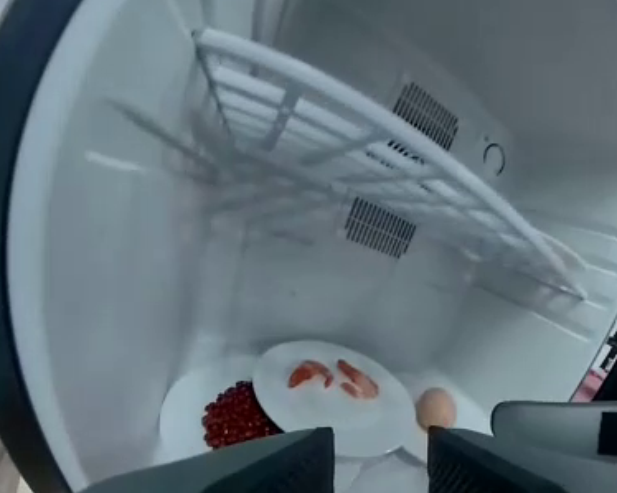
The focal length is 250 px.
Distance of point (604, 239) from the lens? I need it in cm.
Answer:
I'd say 15.4 centimetres.
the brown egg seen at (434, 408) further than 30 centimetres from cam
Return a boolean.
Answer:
False
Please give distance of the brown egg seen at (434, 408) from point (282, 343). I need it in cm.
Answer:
Roughly 17.2 centimetres.
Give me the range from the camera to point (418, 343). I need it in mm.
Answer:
About 319 millimetres.
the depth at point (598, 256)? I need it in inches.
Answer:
That's 6.2 inches.
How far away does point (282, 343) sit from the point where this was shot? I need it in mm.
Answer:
256 millimetres or so.
